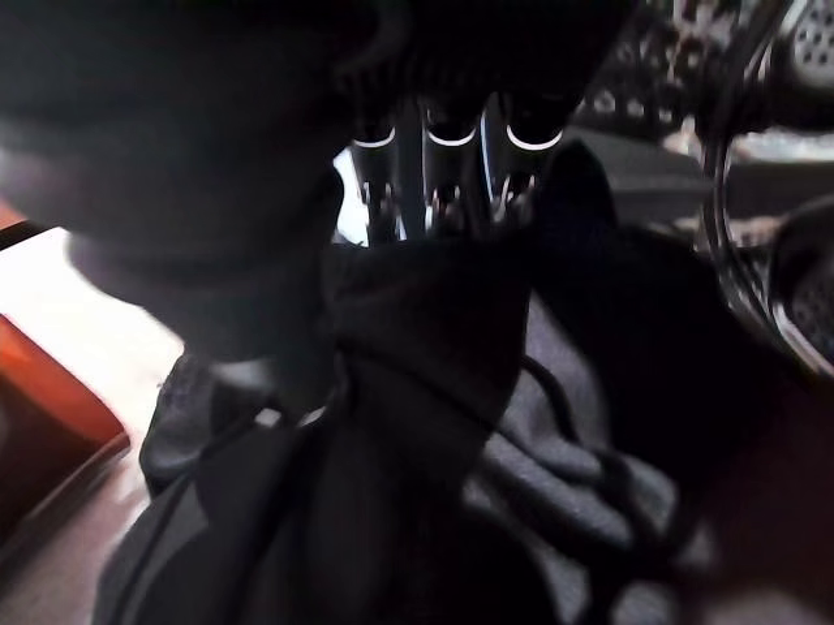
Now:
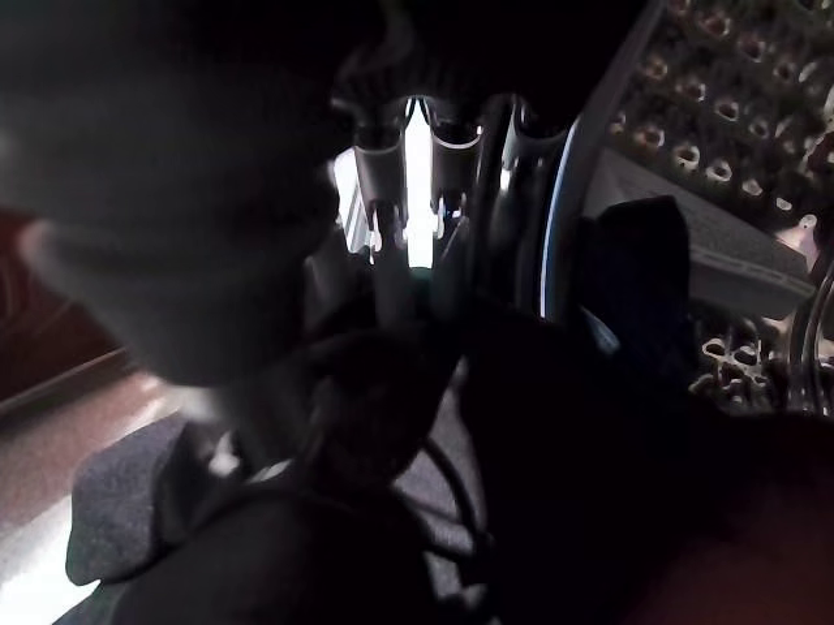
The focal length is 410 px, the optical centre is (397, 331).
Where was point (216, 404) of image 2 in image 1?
on the gripper
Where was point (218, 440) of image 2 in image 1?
on the gripper
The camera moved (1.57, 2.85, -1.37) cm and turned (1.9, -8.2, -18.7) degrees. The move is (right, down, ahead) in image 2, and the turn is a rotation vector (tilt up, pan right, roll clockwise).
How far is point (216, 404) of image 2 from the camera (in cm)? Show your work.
Match in image 1: it moves with the camera, so can't triangulate
Depth ≈ 7.7 cm
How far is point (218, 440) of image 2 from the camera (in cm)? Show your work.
Match in image 1: it moves with the camera, so can't triangulate
Depth ≈ 8.3 cm
